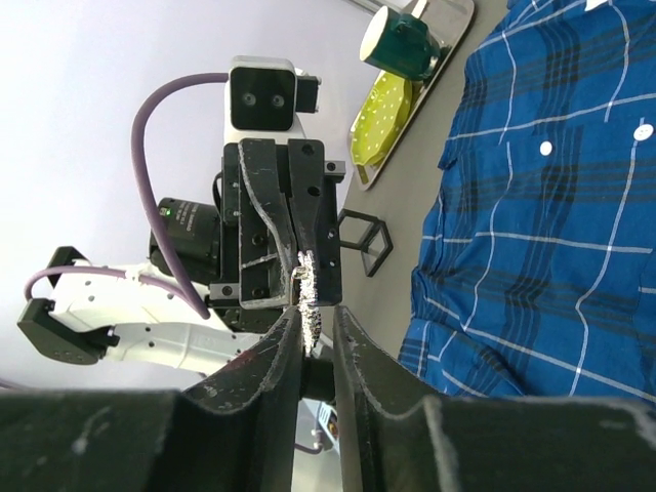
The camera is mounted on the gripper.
Question: To reach the blue plaid shirt seen at 534,277, which way would the white button seen at 643,132 need to slide across the image, right or left?
[a] left
[b] right
Answer: [a] left

Question: Judging by the image, which way, down or up, should the blue plaid shirt seen at 534,277 go to reach the white button seen at 643,132?
[a] down
[b] up
Answer: [b] up

